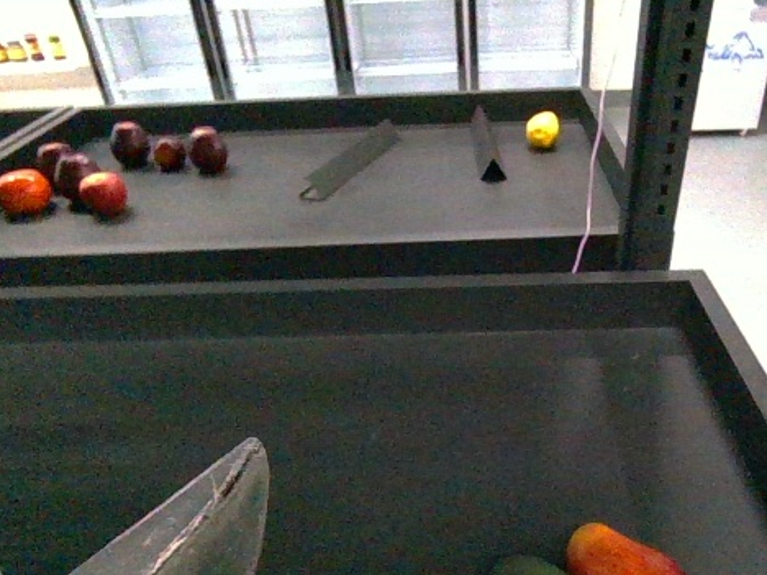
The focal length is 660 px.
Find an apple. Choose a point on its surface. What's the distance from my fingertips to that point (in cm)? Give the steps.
Where the fingertips would meet: at (533, 467), depth ~ 10.0 cm
Apple: at (105, 194), depth ~ 113.9 cm
Ahead = object depth - fingertip depth = 113.9 - 10.0 = 103.9 cm
Right of the fingertips ~ -67.1 cm
Down from the fingertips ~ -24.6 cm
Distance = sqrt(ahead**2 + right**2 + down**2) = sqrt(103.9**2 + (-67.1)**2 + (-24.6)**2) = 126.1 cm
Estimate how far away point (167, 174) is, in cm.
131.8
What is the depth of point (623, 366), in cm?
77.9
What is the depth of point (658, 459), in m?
0.65
